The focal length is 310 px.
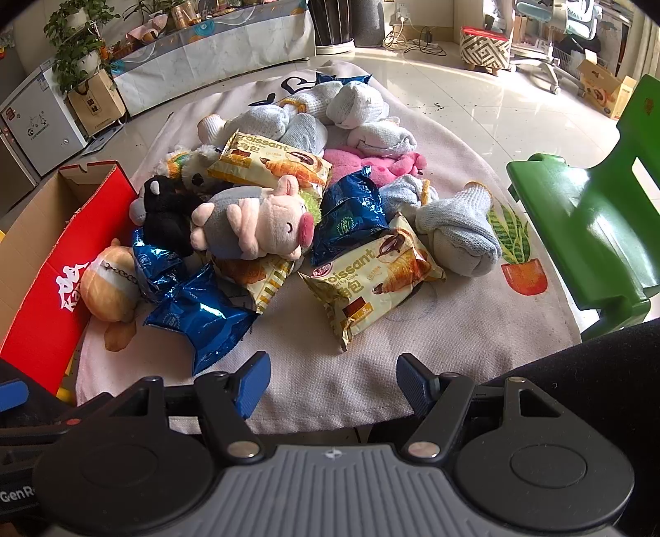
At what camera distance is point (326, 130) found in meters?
0.336

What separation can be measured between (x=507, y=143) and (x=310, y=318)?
0.951 m

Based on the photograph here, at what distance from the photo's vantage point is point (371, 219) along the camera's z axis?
27.0cm

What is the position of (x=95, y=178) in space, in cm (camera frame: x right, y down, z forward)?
(-36.5, -16.7, 34.6)

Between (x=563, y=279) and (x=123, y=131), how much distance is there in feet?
6.596

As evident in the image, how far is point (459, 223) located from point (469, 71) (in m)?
1.526

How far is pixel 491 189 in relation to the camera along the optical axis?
0.351 meters

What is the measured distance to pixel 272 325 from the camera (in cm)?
28.8

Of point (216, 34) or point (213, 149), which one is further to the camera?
point (216, 34)

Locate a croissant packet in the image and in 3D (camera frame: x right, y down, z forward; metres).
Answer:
(371, 285), at (0.032, -0.001, 0.252)

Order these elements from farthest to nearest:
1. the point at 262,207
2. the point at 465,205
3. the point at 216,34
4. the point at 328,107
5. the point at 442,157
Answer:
1. the point at 216,34
2. the point at 442,157
3. the point at 328,107
4. the point at 465,205
5. the point at 262,207

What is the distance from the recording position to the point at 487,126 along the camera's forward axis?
2.884 ft

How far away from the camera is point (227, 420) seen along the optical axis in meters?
0.067

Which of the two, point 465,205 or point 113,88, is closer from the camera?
point 465,205

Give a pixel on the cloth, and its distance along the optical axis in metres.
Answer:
(454, 331), 0.263 metres

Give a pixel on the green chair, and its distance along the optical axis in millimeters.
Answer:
(590, 231), 308 millimeters

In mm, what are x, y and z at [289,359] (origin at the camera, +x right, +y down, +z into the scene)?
(-39, 65, 270)

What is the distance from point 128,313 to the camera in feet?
0.988

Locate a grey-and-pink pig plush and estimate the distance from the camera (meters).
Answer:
[256,225], 0.235 meters

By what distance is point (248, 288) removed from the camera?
10.55 inches

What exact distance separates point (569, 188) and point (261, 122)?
0.446m

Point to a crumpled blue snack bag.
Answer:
(202, 318)
